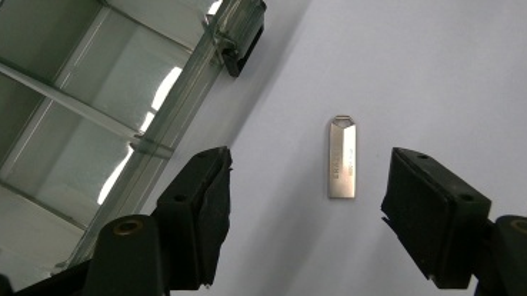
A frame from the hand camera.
What is the longest dimension of the small silver USB stick?
3.9cm
Edge to edge, how wide is the small silver USB stick?
1.2cm
depth of the small silver USB stick
14.8cm
